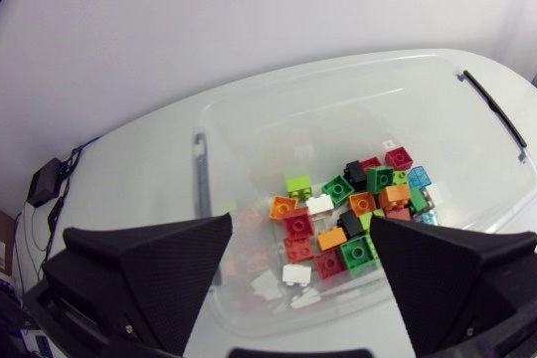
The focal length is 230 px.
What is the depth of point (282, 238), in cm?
28.5
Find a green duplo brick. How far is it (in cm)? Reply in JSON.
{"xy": [379, 173], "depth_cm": 28.3}
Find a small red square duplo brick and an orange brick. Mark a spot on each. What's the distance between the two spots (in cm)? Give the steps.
Small red square duplo brick: pixel (296, 220), depth ≈ 26.2 cm
Orange brick: pixel (361, 200), depth ≈ 27.9 cm
Offset across the image ≈ 8.5 cm
Depth offset = 27.9 - 26.2 = 1.7 cm
Distance = √(offset across the image² + depth offset²) = √(8.5² + 1.7²) = 8.7 cm
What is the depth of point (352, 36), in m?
0.468
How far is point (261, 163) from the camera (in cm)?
25.6
